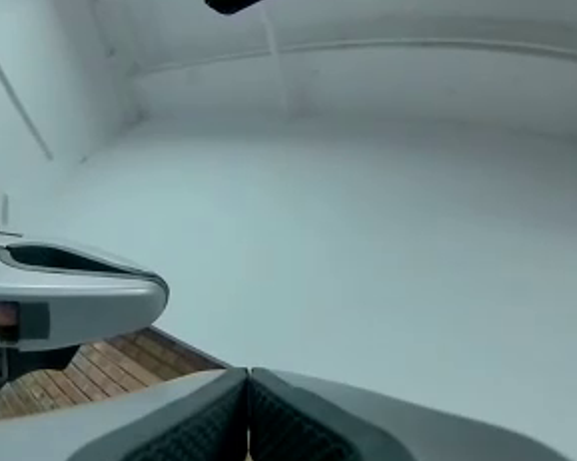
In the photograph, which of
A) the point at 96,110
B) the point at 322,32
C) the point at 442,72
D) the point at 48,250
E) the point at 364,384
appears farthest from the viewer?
the point at 96,110

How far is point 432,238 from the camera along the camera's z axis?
1.161 m

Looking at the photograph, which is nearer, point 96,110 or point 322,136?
point 322,136

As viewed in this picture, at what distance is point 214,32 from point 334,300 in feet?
6.779

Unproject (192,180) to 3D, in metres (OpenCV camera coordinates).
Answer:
(-0.574, -0.301, 1.736)

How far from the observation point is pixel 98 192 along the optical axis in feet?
6.088

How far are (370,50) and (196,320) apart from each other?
68.96 inches

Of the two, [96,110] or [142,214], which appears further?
[96,110]

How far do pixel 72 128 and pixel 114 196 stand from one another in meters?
1.056

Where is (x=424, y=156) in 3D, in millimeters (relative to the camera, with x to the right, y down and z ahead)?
(728, -385, 1538)

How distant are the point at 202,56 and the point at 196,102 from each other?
16.16 inches

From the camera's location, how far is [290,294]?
1080 millimetres

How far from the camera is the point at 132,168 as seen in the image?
2002 mm

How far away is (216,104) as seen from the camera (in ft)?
7.645

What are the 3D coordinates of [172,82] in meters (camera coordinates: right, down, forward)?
(-0.989, -1.297, 2.331)

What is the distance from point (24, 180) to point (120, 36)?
61.18 inches

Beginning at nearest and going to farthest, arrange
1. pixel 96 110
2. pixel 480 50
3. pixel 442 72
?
pixel 480 50 → pixel 442 72 → pixel 96 110

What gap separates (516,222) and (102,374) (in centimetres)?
184.2

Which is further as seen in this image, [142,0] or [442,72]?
[142,0]

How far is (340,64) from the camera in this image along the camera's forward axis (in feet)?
5.830

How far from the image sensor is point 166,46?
2.145m

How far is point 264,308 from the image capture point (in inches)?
41.51

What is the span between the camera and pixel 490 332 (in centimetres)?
85.8
